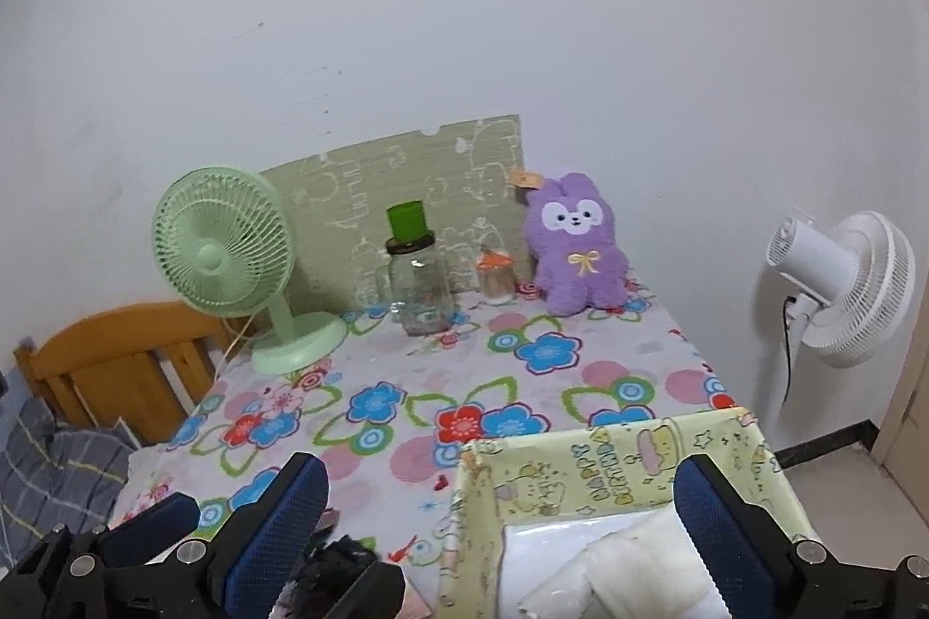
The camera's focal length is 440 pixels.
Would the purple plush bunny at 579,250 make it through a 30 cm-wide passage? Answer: Yep
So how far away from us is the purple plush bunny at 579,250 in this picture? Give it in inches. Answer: Around 23.7 in.
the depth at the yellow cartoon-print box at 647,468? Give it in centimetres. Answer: It's 28.0 cm away.
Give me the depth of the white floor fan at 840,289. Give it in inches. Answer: Roughly 22.4 in from the viewpoint.
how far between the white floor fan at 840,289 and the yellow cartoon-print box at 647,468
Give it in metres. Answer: About 0.573 m.
